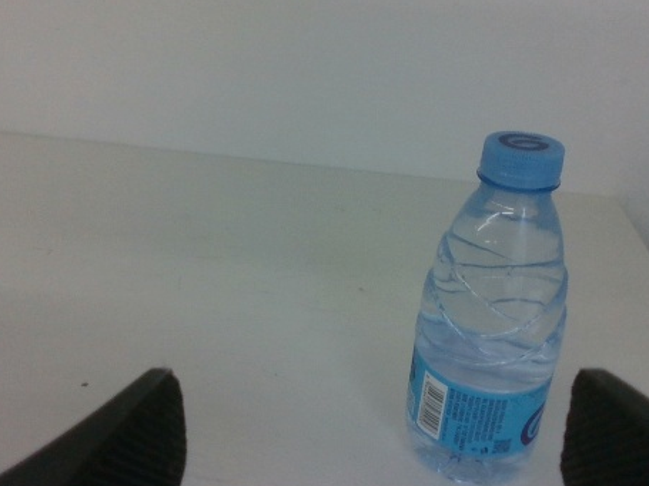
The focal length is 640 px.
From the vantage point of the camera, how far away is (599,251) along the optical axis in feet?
1.76

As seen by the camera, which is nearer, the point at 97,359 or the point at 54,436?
the point at 54,436

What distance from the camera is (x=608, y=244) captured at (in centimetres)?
54.8

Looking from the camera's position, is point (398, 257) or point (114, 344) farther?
point (398, 257)

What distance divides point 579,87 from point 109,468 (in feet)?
1.96

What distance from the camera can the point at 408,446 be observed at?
325 millimetres

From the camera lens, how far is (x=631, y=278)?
1.635ft

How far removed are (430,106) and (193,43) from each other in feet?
0.76

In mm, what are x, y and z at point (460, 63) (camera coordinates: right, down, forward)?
(125, -166, 595)

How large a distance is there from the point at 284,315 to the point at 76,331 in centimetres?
12.7

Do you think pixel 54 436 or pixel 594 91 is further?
pixel 594 91

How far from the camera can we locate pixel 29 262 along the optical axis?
0.46m

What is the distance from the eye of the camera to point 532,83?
59.6 cm

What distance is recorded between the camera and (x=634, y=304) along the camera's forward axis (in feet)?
1.52

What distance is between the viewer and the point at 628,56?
577 millimetres

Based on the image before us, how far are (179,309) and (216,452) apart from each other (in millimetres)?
128

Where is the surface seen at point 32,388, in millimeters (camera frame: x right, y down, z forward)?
(-155, 77, 346)

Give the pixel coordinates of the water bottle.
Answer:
(495, 311)
